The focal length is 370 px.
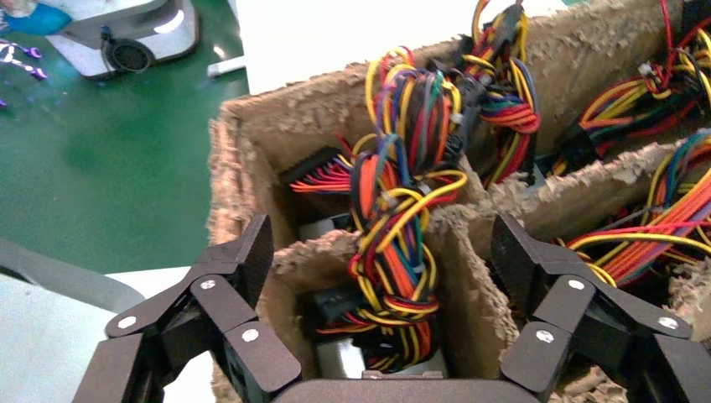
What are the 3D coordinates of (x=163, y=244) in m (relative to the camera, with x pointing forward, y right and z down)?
(1.359, -0.728, 0.146)

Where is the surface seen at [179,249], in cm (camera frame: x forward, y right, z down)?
(133.5, -65.6, 16.2)

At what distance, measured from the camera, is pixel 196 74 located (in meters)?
1.83

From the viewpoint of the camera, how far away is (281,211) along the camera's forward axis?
0.26 metres

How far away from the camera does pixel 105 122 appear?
177.8cm

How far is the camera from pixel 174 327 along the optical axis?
0.304ft

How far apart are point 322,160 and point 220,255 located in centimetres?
13.1

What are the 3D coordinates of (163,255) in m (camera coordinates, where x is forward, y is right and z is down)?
(1.333, -0.711, 0.183)

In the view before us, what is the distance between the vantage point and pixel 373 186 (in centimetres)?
17.8

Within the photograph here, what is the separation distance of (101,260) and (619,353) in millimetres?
1658

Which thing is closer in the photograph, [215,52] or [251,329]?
[251,329]

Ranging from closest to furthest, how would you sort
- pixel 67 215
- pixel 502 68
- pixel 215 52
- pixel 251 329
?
1. pixel 251 329
2. pixel 502 68
3. pixel 67 215
4. pixel 215 52

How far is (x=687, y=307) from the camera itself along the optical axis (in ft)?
0.53

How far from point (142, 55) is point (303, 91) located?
2.04 m

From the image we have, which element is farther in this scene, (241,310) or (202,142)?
(202,142)

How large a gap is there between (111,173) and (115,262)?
0.46 m

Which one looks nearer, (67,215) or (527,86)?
(527,86)

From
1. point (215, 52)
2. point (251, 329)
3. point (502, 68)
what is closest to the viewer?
point (251, 329)

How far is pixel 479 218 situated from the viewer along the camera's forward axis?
0.19 metres

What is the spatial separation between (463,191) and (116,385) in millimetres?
168

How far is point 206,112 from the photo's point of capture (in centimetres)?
167.7

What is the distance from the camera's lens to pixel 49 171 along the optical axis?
168.5 centimetres

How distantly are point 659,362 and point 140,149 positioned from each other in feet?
6.22
